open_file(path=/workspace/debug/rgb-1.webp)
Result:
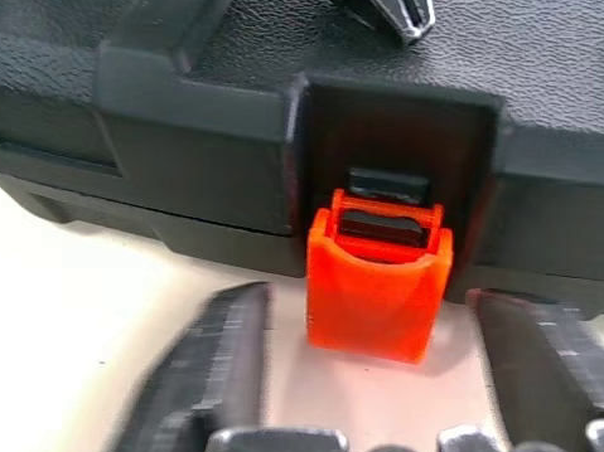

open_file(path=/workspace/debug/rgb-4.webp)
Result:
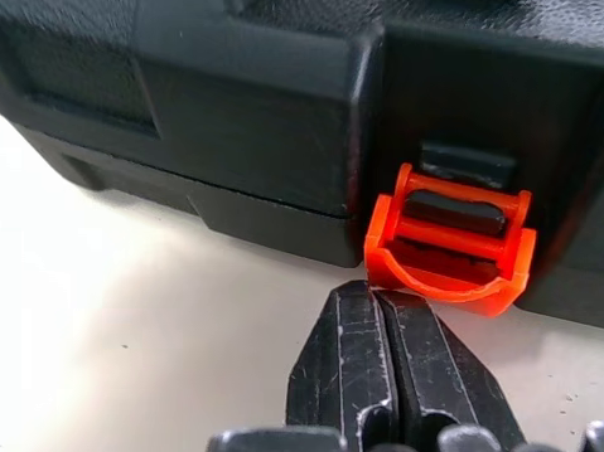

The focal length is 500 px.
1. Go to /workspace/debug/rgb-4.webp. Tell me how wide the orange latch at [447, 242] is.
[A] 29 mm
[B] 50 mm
[A]
